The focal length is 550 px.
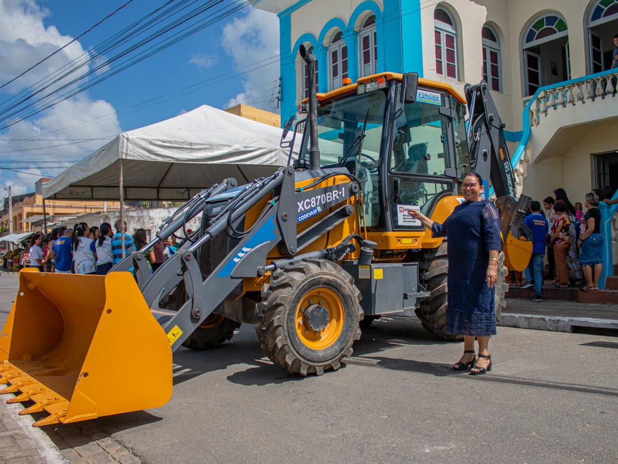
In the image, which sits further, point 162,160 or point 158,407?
point 162,160

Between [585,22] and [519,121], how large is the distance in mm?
3084

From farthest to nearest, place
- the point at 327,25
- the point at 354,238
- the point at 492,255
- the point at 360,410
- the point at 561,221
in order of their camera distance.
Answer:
the point at 327,25 → the point at 561,221 → the point at 354,238 → the point at 492,255 → the point at 360,410

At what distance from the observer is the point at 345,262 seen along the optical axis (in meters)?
6.16

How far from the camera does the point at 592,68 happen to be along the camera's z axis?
46.0 ft

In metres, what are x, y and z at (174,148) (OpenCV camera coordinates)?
(-2.53, -1.58, 10.37)

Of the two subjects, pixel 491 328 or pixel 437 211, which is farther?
pixel 437 211

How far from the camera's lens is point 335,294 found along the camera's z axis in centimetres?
527

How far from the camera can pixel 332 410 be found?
414 cm

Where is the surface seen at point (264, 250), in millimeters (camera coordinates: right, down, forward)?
(-429, 181, 5311)

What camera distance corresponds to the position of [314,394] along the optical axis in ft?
15.0

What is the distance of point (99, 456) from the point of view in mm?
3495

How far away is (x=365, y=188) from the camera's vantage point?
6.24 meters

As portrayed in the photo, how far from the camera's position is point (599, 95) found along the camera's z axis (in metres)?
12.2

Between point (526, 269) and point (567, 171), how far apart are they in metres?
6.01

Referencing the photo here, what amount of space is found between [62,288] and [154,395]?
1.72 m

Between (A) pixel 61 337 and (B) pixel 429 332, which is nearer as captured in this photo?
(A) pixel 61 337

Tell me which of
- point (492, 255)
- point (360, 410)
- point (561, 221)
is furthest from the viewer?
point (561, 221)

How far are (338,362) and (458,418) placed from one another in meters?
1.59

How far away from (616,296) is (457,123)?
4038mm

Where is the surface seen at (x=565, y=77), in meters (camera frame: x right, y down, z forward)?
(7.86, -4.72, 16.59)

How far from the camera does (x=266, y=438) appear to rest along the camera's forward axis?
365 centimetres

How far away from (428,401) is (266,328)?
4.92 ft
